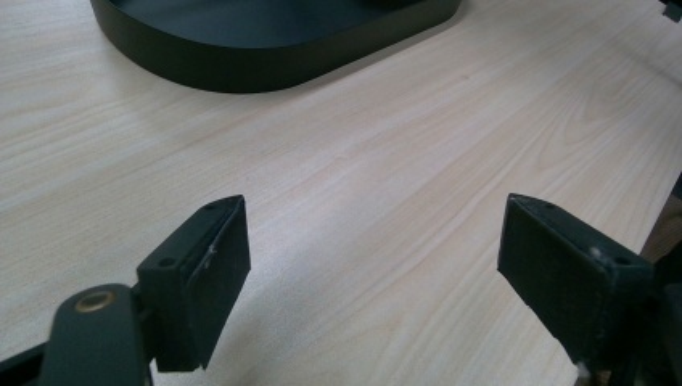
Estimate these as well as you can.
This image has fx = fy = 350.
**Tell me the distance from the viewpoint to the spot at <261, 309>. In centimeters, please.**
13.3 centimeters

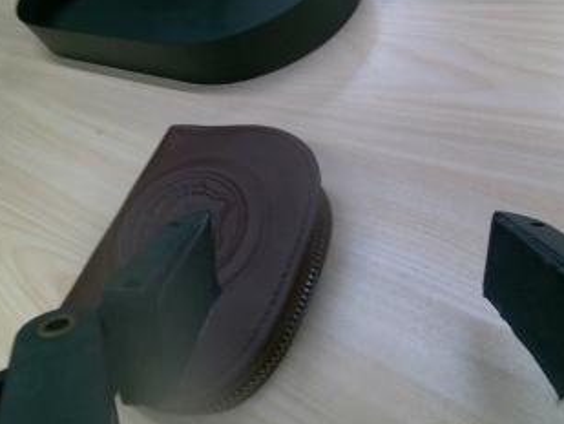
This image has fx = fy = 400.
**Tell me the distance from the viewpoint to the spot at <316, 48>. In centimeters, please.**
22.4 centimeters

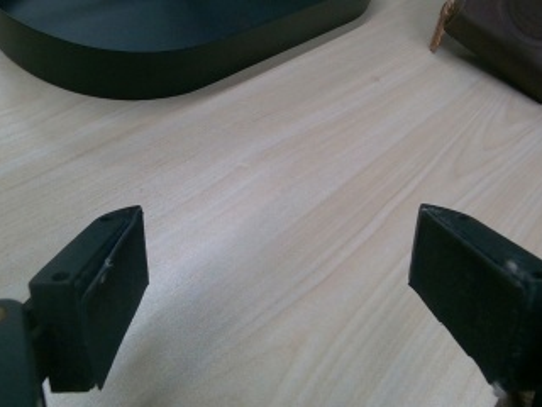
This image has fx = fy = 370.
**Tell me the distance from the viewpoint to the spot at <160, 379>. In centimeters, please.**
12.1 centimeters

